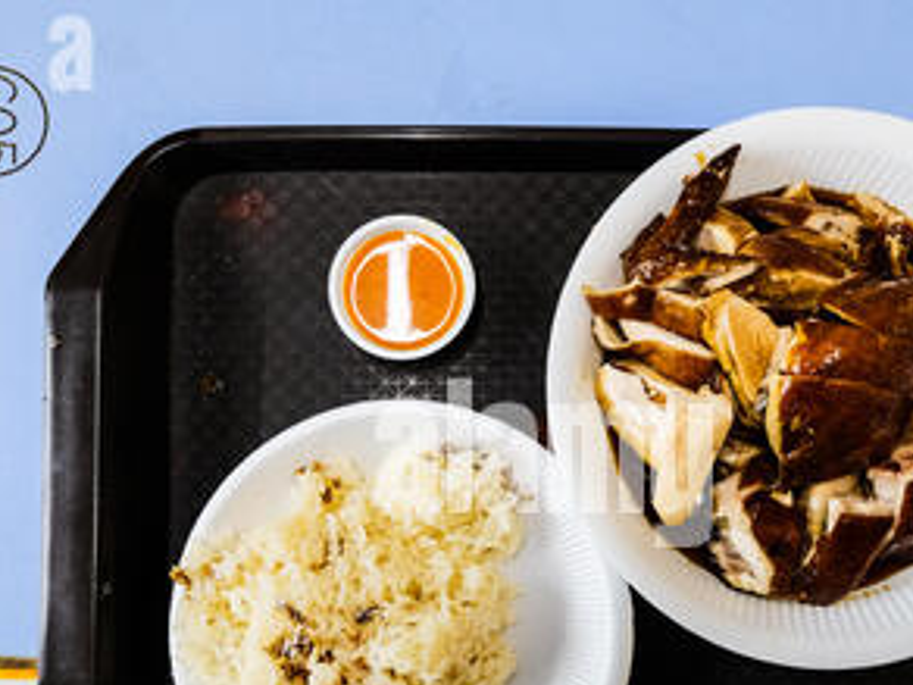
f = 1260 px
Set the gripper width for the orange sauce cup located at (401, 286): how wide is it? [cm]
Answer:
The orange sauce cup located at (401, 286): about 6.1 centimetres.
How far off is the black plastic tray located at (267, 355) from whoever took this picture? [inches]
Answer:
About 21.7 inches.
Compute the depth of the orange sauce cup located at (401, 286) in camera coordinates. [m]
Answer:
It's 0.539 metres away.
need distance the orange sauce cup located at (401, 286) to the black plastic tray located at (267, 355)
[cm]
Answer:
They're about 6.7 centimetres apart.
